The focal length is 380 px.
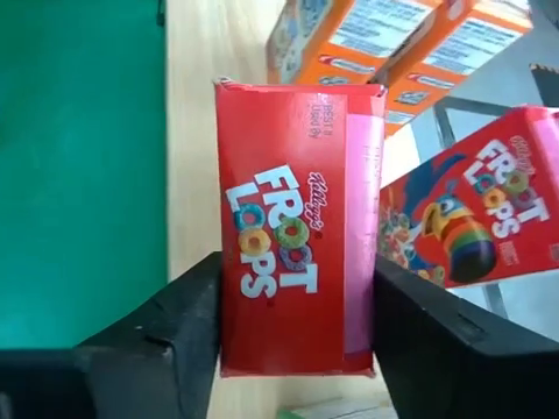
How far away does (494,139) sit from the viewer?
183 mm

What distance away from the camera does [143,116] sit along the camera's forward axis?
27.7 centimetres

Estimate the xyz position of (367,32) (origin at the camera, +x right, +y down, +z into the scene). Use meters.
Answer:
(0.044, -0.088, 0.188)

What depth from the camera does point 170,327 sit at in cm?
6.4

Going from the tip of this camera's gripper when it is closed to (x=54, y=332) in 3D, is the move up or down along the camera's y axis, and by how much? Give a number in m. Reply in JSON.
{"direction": "down", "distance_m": 0.053}

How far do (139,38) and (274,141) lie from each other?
269mm

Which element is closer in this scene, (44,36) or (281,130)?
(281,130)

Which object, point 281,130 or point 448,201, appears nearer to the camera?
point 281,130

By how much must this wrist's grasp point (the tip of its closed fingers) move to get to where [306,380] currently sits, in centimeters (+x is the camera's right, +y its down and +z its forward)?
(0.9, 7.9, 10.5)

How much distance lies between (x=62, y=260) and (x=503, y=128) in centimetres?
25.2

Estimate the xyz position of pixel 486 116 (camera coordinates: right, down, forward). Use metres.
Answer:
(0.988, -0.444, 1.834)

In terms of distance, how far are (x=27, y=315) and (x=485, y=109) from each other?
2069 mm

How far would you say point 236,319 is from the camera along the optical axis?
8.7cm

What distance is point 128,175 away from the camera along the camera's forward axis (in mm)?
259

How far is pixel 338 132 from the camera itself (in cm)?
8.5

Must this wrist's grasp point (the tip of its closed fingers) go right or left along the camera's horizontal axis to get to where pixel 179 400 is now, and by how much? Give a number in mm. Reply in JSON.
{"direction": "left", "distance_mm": 23}

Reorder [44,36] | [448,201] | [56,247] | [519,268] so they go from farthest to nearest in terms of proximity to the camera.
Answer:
1. [44,36]
2. [56,247]
3. [448,201]
4. [519,268]

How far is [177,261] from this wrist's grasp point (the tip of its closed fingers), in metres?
0.119

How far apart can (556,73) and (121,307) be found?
2.698m

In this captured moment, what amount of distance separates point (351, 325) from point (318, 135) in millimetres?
44

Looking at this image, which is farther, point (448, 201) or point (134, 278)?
point (134, 278)

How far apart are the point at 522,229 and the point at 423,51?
109mm

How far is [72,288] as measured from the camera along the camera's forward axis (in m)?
0.224

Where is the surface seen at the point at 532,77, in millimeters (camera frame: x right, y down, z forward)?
(1382, -722, 2093)

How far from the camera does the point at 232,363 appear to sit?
8.8 centimetres

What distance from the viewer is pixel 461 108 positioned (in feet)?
5.877

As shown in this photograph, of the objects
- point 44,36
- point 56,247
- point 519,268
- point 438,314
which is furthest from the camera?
point 44,36
